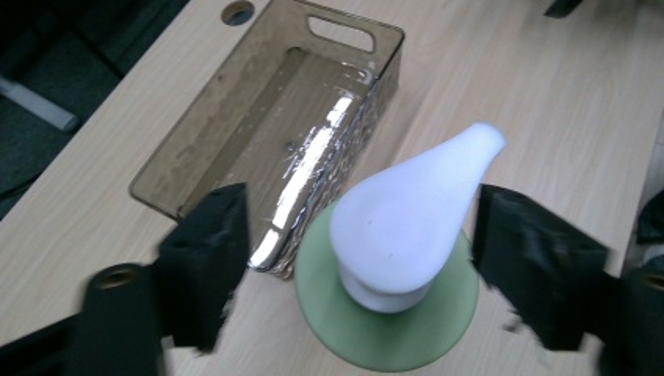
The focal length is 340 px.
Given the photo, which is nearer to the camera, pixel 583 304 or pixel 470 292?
pixel 583 304

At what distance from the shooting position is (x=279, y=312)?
1.059 feet

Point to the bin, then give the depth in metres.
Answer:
(196, 165), 0.368 metres

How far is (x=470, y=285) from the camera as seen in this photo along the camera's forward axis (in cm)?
15.1

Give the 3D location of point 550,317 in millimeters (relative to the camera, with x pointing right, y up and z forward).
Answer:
(45, -27, 70)

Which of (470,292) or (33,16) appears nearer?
(470,292)

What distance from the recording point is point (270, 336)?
316 millimetres

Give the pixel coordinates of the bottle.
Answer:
(400, 229)

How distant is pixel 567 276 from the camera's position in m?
0.067

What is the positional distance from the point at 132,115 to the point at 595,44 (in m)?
0.562

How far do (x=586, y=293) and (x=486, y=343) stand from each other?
0.265m

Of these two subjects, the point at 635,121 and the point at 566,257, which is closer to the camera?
the point at 566,257

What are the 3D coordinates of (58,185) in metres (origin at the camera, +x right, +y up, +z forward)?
(-0.329, 0.003, 0.405)

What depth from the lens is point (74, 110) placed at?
124.0cm

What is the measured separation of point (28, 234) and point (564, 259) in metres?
0.508

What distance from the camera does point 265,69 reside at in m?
0.403

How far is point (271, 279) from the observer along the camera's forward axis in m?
0.335

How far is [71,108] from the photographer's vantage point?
4.084 ft

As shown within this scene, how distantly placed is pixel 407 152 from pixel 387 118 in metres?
0.048
